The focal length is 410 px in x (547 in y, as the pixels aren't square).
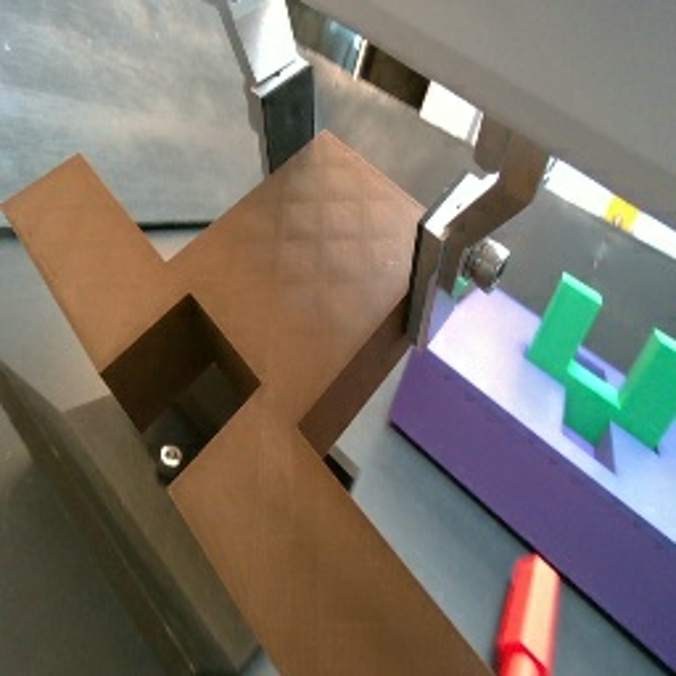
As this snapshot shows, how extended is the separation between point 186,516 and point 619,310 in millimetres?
530

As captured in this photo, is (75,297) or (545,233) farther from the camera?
(545,233)

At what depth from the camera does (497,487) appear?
26.1cm

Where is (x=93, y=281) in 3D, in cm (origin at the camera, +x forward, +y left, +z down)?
(12.7, 7.4, -1.3)

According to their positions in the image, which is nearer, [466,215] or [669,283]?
[466,215]

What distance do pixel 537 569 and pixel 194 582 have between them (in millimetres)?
173

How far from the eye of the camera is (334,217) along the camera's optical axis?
0.14 m

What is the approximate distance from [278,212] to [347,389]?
0.05m

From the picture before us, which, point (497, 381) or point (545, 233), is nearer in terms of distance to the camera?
point (497, 381)

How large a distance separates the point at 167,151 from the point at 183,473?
0.35 meters

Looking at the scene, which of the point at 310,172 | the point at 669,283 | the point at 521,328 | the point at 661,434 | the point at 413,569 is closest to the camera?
the point at 310,172

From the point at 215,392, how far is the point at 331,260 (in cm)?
10.0

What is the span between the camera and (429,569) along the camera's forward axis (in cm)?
21.8

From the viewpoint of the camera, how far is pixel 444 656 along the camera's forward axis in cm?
8.3

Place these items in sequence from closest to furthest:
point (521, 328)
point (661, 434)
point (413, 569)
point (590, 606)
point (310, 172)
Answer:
point (310, 172) → point (413, 569) → point (590, 606) → point (661, 434) → point (521, 328)

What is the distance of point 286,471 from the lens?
0.330ft

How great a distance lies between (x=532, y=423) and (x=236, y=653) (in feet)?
0.64

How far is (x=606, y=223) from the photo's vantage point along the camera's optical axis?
482 millimetres

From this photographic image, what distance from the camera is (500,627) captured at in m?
0.21

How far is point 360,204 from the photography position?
140 mm

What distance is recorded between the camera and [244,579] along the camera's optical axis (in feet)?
0.29

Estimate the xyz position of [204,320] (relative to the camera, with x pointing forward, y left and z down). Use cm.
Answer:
(12.7, 3.9, -0.4)

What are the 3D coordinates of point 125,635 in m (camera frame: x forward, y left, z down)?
(0.144, 0.072, 0.079)
